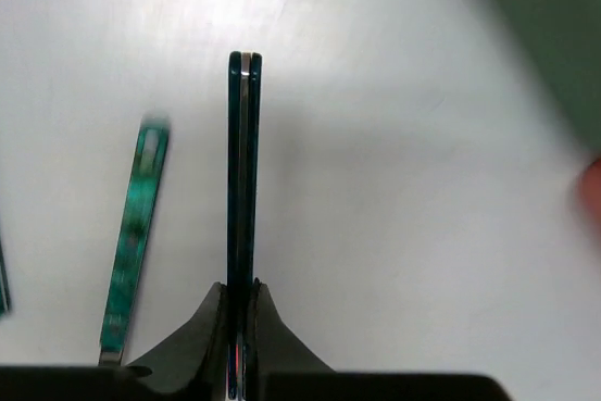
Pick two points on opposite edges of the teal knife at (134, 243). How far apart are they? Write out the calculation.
Physical size: about 1.3 cm
Edge pixels: (118, 241), (146, 246)
Apparent size = sqrt((146 - 118)^2 + (246 - 241)^2) = 28 px
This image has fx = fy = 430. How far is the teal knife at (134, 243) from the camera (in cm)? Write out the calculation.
Distance from the camera = focal length * physical size / apparent size = 430 * 1.3 / 28 = 20.0 cm
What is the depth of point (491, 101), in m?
0.192
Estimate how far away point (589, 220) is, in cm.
21.0
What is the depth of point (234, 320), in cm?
13.4
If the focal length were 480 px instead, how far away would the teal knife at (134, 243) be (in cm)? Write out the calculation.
Distance from the camera = focal length * physical size / apparent size = 480 * 1.3 / 28 = 22.3 cm
